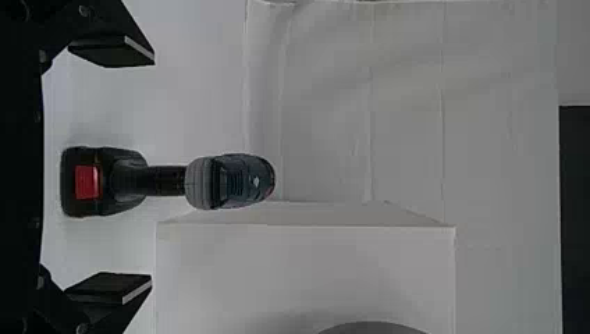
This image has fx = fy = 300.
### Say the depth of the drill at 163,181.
268 millimeters.

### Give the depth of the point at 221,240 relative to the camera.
409 millimeters.

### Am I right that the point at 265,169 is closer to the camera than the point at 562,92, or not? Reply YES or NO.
YES.

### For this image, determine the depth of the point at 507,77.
955 millimeters.

